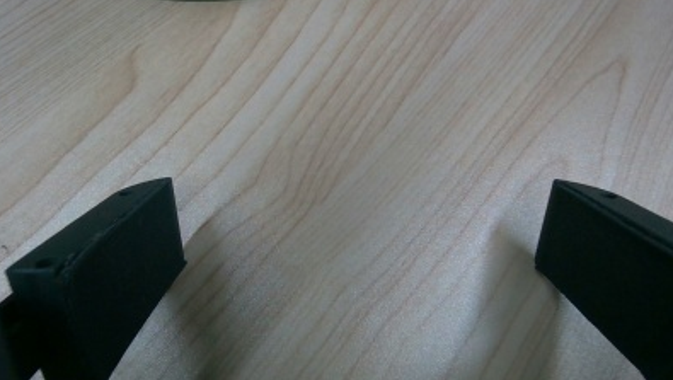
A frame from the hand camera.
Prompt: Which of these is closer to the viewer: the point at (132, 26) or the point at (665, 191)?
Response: The point at (665, 191).

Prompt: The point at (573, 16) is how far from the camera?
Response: ~5.3 inches.

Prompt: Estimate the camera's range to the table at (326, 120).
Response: ~4.5 inches.

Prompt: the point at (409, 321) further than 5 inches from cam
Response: No.

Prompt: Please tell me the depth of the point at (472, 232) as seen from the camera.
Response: ~3.9 inches.

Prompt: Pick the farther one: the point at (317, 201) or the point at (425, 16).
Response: The point at (425, 16).

